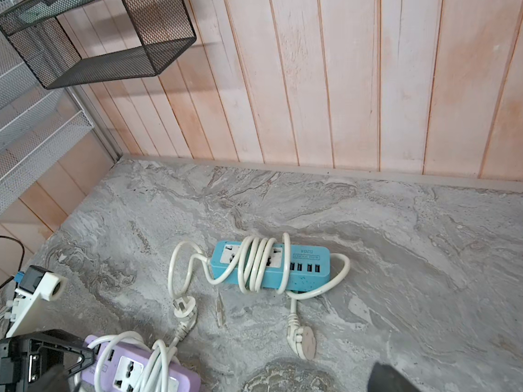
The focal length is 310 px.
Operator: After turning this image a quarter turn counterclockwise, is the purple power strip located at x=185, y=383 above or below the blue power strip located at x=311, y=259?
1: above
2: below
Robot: 2
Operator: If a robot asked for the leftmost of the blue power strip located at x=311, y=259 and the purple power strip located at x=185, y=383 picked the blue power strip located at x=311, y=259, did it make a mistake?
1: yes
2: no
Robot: 1
